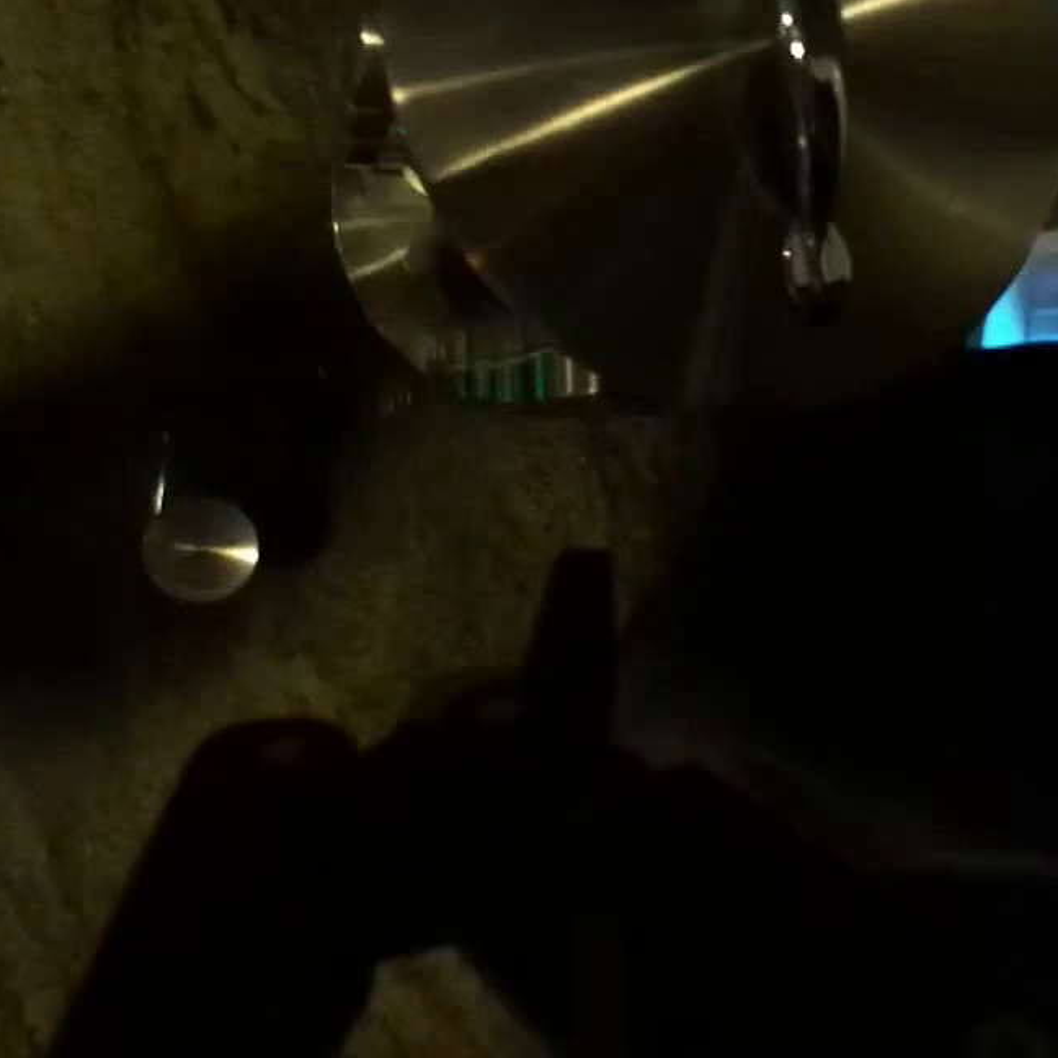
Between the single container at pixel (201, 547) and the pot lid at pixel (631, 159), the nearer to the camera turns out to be the pot lid.
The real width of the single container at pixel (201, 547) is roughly 5 cm.
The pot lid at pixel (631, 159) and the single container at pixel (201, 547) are 29 cm apart.
